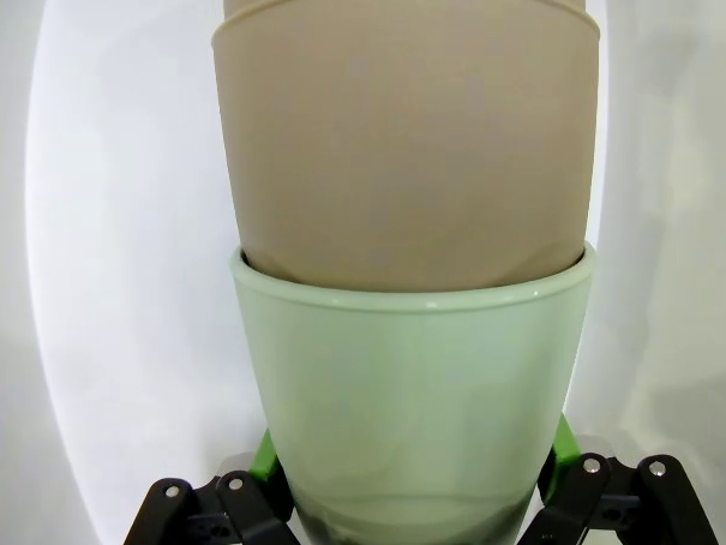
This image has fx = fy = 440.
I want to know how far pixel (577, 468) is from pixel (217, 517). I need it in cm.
8.4 cm

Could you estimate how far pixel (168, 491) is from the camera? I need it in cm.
8.7 cm

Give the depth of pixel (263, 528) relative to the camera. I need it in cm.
7.9 cm

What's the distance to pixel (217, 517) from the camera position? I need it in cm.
8.6 cm

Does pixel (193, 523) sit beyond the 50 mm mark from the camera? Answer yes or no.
yes

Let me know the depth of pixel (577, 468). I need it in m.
0.086 m

